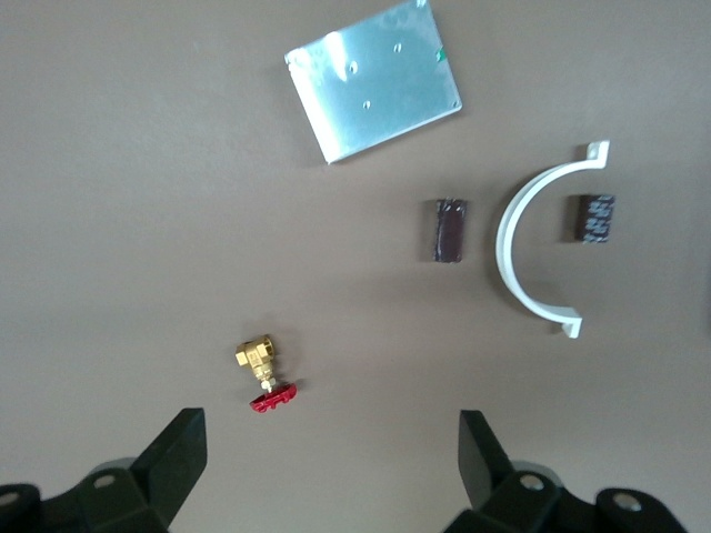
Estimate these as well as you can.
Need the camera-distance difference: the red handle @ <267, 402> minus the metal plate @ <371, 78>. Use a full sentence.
Along the optical axis, the red handle @ <267, 402> lies beyond the metal plate @ <371, 78> by 0.072m.
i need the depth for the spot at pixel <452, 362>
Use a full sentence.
Judging by eye, the spot at pixel <452, 362> is 0.484m from the camera.
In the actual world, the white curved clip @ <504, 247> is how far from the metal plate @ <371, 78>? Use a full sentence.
The direct distance between the white curved clip @ <504, 247> and the metal plate @ <371, 78> works out to 0.204m.
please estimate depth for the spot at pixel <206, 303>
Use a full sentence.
From where the picture was taken, the spot at pixel <206, 303> is about 0.465m away.
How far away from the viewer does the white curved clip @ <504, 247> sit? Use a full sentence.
The z-distance from the camera to the white curved clip @ <504, 247> is 0.427m.
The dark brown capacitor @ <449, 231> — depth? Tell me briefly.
The dark brown capacitor @ <449, 231> is at a depth of 0.424m.
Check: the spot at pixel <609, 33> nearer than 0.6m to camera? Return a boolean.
true
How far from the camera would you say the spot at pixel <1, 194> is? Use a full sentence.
The spot at pixel <1, 194> has a depth from the camera of 0.433m.
